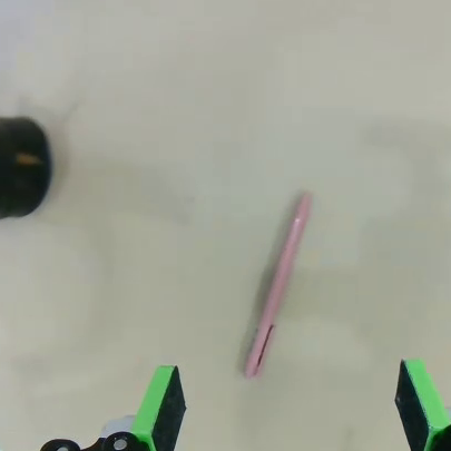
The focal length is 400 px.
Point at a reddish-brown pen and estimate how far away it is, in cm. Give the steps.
Location: (278, 284)
Edges: (249, 377), (307, 194)
Size in the image = √((307 − 249)² + (377 − 194)²) = 192 px
Real size ≈ 13.9 cm
Distance from the camera = focal length × real size / size in the image = 400 × 13.9 / 192 = 29.0 cm
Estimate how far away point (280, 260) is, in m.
0.275
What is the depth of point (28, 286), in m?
0.294
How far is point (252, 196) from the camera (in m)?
0.267
